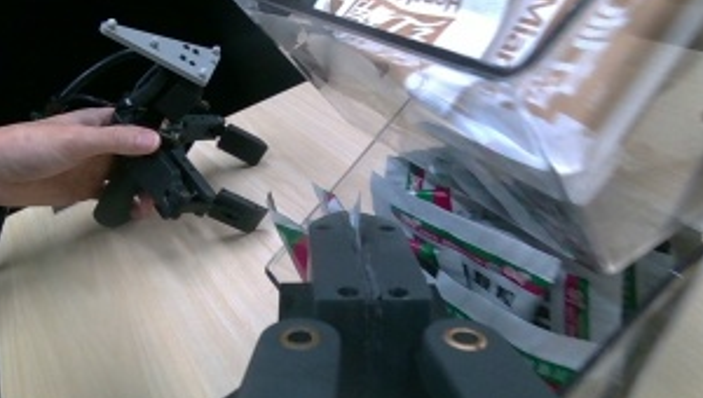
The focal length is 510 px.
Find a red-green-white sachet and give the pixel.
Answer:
[301,251]

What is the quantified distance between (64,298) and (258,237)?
0.150m

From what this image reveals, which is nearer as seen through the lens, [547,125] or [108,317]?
[547,125]

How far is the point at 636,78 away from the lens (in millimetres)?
101

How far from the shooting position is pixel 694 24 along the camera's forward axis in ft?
0.328

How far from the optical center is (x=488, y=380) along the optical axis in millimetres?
63

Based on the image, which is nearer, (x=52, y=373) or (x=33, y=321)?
(x=52, y=373)

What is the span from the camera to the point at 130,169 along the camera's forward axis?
35.1 centimetres

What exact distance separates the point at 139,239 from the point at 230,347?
0.150 m

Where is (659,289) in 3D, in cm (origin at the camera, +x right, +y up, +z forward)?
(8.4, -2.5, 14.6)

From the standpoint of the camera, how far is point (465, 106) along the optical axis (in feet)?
0.383

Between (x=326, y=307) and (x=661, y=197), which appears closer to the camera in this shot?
(x=326, y=307)

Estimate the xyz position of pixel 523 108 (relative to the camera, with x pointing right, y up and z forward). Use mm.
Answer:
(33, 18, 104)

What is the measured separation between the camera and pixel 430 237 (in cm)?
18.0

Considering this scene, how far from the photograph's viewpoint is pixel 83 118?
1.152 feet

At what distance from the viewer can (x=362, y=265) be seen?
3.62 inches

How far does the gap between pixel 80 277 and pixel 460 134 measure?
343mm

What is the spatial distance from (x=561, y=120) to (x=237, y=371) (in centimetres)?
23.6

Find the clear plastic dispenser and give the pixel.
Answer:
[561,165]
